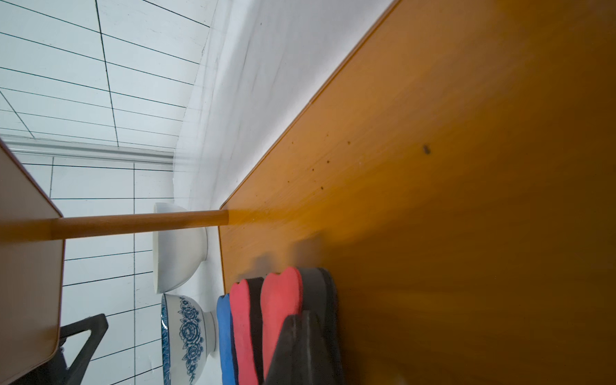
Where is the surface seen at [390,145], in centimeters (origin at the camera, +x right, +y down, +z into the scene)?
(3.1, -1.6, 8.8)

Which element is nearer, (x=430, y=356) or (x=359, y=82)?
(x=430, y=356)

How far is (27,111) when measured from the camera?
0.457 m

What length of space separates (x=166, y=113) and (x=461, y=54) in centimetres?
61.1

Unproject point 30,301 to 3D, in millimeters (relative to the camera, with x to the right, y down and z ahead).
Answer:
(-176, 65, 140)

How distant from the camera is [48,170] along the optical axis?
1.821 feet

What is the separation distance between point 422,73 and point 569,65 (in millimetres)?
34

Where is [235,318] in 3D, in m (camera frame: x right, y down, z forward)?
(-0.051, 0.082, 0.158)

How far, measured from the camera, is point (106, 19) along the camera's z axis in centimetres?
32.5

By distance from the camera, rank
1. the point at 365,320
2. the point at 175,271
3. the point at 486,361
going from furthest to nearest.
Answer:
the point at 175,271
the point at 365,320
the point at 486,361

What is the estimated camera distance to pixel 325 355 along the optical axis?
71mm

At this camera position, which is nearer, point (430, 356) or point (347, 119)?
point (430, 356)

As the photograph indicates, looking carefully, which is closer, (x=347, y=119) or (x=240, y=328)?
(x=347, y=119)

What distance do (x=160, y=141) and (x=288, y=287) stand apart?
0.703m

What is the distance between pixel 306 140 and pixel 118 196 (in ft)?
2.382

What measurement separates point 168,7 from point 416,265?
17.03 inches

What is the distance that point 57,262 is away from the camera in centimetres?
17.7

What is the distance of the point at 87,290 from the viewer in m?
0.542

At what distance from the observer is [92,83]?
42.3 centimetres

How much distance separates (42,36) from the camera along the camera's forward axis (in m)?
0.332

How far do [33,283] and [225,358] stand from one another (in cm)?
13.3

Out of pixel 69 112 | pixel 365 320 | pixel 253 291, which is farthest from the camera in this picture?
pixel 69 112

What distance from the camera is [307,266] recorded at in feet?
0.418
